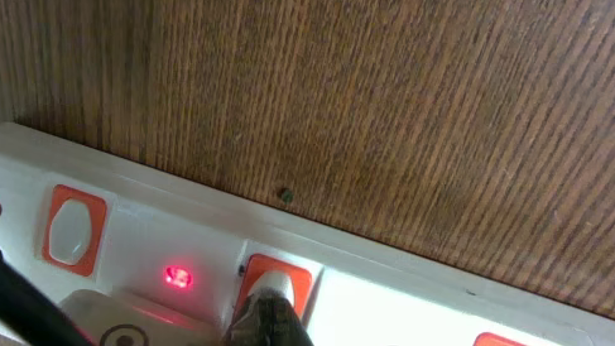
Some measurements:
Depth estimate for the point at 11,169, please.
around 10.0 cm
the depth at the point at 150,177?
around 11.0 cm
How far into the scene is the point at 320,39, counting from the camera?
around 9.5 cm
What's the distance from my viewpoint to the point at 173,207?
around 10.0 cm
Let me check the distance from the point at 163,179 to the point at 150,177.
around 0.4 cm
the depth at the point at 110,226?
around 10.0 cm
